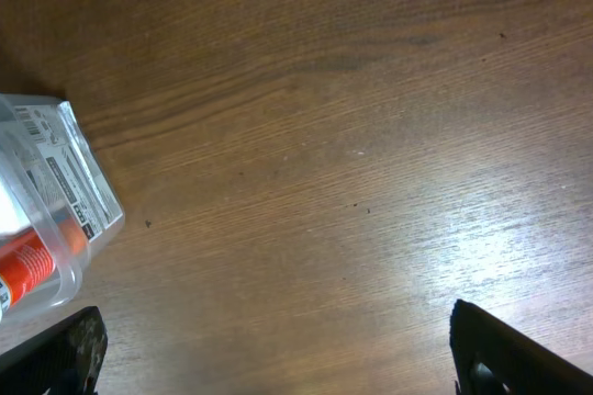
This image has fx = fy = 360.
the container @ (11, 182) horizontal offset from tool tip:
12.9 cm left
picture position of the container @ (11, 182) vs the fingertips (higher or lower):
higher
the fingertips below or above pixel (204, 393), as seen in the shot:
above
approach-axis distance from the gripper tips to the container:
9.4 cm
